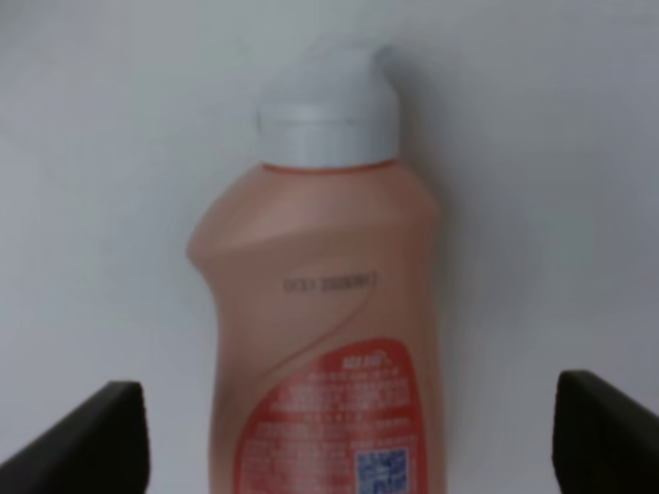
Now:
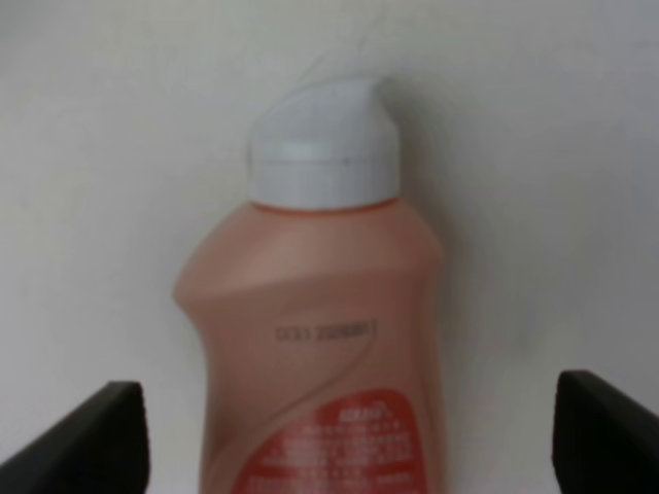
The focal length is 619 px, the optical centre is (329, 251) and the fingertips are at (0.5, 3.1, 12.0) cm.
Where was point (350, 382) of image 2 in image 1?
[353, 330]
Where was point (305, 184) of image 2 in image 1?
[310, 144]
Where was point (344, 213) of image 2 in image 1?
[347, 172]
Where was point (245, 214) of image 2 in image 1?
[255, 174]
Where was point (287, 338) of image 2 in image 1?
[294, 289]
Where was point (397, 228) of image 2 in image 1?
[396, 187]
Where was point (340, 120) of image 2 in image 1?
[342, 85]
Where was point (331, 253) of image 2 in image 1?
[334, 209]
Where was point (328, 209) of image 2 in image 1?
[332, 168]
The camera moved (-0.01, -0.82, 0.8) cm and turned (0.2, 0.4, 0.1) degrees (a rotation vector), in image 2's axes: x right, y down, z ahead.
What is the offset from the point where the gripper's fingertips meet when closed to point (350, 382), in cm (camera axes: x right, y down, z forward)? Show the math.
Match in image 1: (353, 330)
Lens distortion: small
Corrected for the turn = (353, 330) rotated by (-0.2, -0.4, -0.1) degrees = (349, 332)
Parallax in y = 332 − 382 = -50 px
Pixels from centre = 332 − 251 = 81 px
Depth = (focal length × move down − pixels from centre × move ahead) / parallax = (619 × (-0.82) − 81 × 0.8) / (-50) = (-507.58 − 64.8) / (-50) = -572.38 / (-50) = 11.4 cm
Right of the camera = (x − centre x) × depth / focal length = (350 − 329) × 11.4 / 619 = 0.4 cm
Down from the camera = (y − centre y) × depth / focal length = (382 − 251) × 11.4 / 619 = 2.4 cm
From the fingertips = (right, down, depth) − fingertips = (0.4, 2.4, 11.4) − (0.5, 3.1, 12.0) = (-0.1, -0.7, -0.6) cm
Between the fingers? yes
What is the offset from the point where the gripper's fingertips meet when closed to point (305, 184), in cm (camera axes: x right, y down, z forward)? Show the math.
Match in image 1: (310, 144)
Lens distortion: small
Corrected for the turn = (310, 144) rotated by (-0.2, -0.4, -0.1) degrees = (306, 146)
Parallax in y = 146 − 184 = -38 px
Pixels from centre = 146 − 251 = -105 px
Depth = (focal length × move down − pixels from centre × move ahead) / parallax = (619 × (-0.82) − (-105) × 0.8) / (-38) = (-507.58 − (-84)) / (-38) = -423.58 / (-38) = 11.1 cm
Right of the camera = (x − centre x) × depth / focal length = (305 − 329) × 11.1 / 619 = -0.4 cm
Down from the camera = (y − centre y) × depth / focal length = (184 − 251) × 11.1 / 619 = -1.2 cm
From the fingertips = (right, down, depth) − fingertips = (-0.4, -1.2, 11.1) − (0.5, 3.1, 12.0) = (-0.9, -4.3, -0.9) cm
Between the fingers? no
